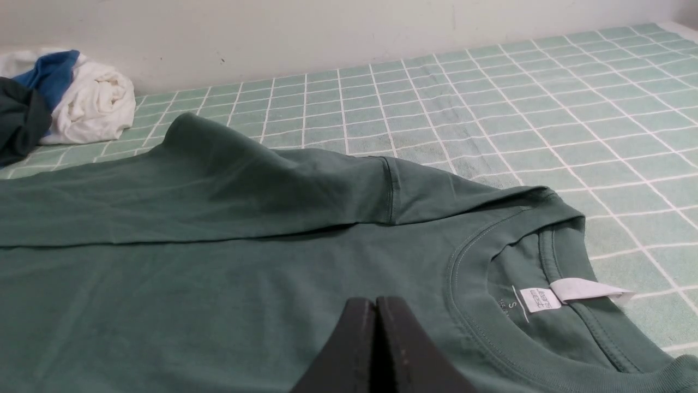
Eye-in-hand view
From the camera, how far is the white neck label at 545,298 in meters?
About 0.313 m from the camera.
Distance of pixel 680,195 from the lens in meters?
0.396 m or so.
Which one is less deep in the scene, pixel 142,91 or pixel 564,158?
Pixel 564,158, by the look of it.
